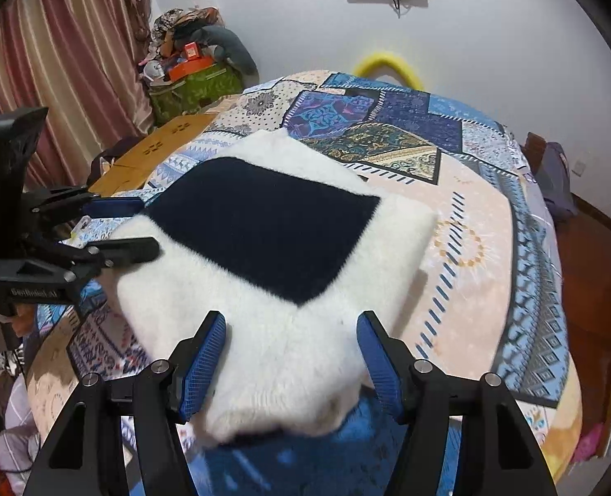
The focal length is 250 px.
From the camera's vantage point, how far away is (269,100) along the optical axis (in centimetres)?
61.0

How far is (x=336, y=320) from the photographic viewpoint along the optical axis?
0.394ft

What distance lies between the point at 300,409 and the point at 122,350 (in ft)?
0.481

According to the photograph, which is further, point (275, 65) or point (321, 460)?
point (275, 65)

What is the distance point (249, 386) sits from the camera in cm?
9.7

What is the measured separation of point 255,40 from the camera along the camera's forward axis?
120.8 cm

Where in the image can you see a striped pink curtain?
(51, 65)

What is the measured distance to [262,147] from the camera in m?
0.249

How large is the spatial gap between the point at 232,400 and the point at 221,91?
175.5 cm

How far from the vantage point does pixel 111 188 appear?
1.918ft

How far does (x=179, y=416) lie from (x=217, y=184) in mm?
180

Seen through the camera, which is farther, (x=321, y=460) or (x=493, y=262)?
(x=493, y=262)

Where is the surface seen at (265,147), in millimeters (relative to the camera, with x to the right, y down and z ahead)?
(-40, -105, 249)

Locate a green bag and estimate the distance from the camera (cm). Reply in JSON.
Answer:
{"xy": [190, 90], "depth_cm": 120.2}

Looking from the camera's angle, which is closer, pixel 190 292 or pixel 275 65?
pixel 190 292

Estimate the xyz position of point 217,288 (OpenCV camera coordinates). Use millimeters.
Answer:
(-49, 22, 134)

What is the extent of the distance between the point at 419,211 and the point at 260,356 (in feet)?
0.443

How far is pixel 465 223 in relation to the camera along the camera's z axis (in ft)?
0.697

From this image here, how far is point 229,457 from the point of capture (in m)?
0.109
